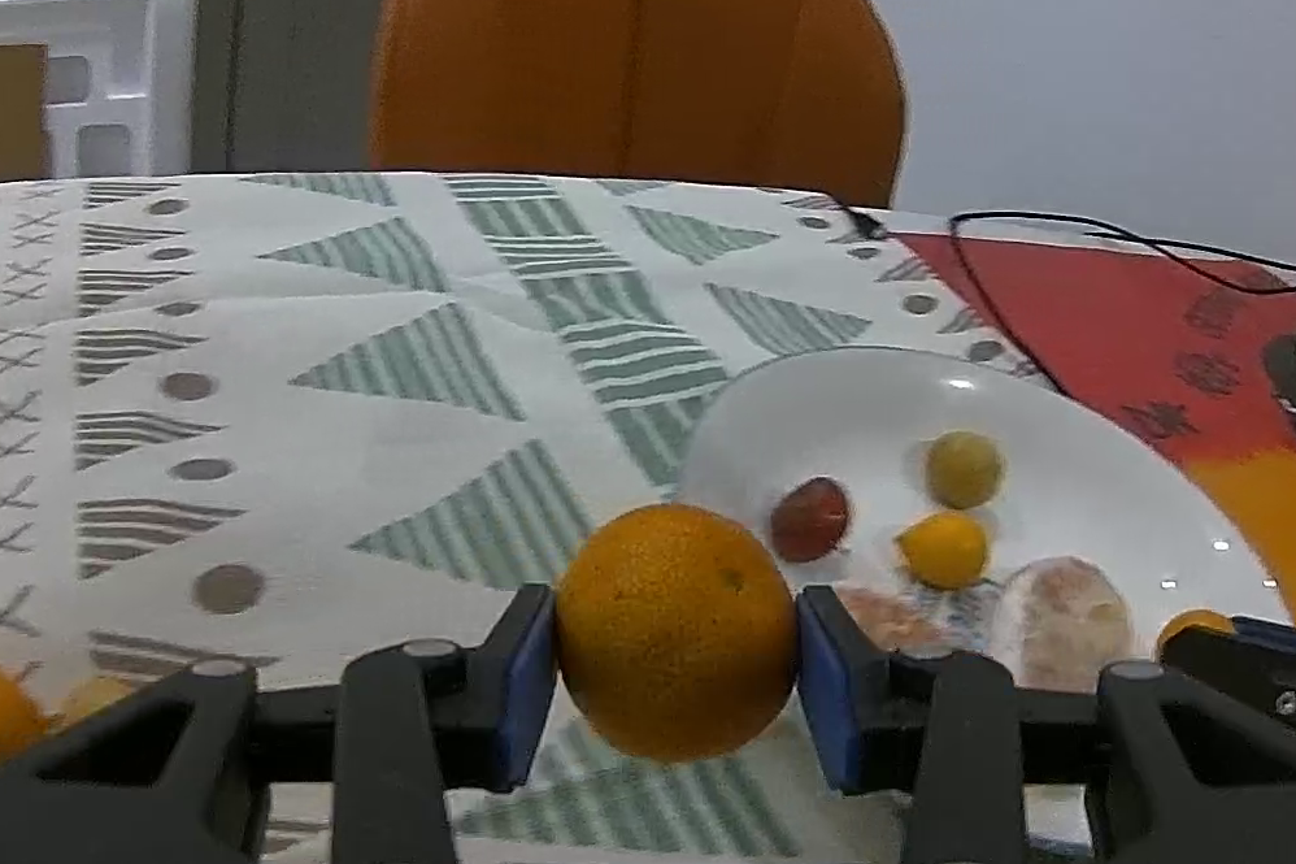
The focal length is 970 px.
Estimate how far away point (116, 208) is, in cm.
38.2
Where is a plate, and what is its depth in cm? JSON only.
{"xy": [1122, 467], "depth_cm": 33.8}
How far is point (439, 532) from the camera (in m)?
0.27
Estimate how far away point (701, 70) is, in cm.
80.3
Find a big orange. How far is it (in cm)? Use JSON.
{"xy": [677, 630], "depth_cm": 13.2}
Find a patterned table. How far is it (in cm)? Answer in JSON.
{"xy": [42, 354], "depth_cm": 28.8}
